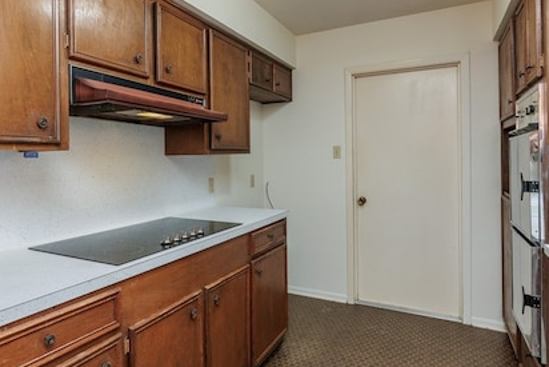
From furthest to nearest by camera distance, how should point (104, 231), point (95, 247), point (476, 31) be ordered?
point (476, 31) → point (104, 231) → point (95, 247)

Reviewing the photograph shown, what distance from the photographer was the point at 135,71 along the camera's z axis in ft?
5.43

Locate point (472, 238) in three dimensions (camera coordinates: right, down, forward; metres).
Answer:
(1.44, 0.39, 3.05)

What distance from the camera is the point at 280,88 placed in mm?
3220

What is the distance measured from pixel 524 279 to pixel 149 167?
204cm

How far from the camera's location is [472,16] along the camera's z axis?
2.92m

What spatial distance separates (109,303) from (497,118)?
9.29ft

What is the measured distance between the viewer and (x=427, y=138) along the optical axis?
3.15 m

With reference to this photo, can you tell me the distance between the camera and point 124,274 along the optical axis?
4.25 ft

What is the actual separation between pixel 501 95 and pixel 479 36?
0.48 meters

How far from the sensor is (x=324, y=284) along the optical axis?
3508 mm

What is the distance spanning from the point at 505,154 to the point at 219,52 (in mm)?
2096

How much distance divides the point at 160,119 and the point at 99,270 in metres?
0.96

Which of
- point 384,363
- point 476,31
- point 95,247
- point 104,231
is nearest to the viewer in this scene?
point 95,247

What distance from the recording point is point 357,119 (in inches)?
131

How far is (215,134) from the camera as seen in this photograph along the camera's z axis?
7.47ft

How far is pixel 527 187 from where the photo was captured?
188 cm

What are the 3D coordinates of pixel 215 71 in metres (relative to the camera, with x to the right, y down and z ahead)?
(-0.37, -0.68, 2.26)

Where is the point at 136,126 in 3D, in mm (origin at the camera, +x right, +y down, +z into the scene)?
(-803, -334, 2127)

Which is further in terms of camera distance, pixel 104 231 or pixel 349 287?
pixel 349 287

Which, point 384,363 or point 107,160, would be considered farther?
point 384,363

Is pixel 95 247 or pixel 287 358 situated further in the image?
pixel 287 358

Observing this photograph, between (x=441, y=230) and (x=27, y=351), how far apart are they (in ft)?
9.59
